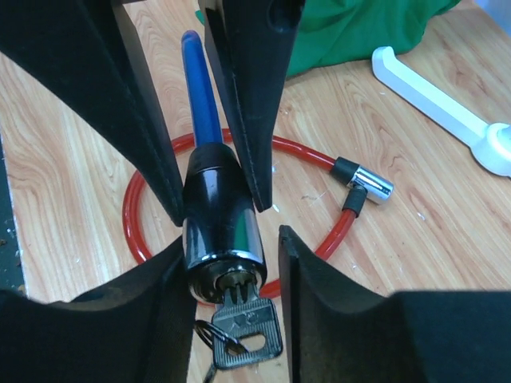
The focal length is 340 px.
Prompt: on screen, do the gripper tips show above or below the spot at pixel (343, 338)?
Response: above

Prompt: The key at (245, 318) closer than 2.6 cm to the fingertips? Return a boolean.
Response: false

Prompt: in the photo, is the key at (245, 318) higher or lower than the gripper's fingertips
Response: lower

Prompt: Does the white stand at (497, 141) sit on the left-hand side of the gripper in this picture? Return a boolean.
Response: false

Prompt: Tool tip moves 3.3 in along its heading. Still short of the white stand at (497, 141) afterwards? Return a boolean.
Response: true

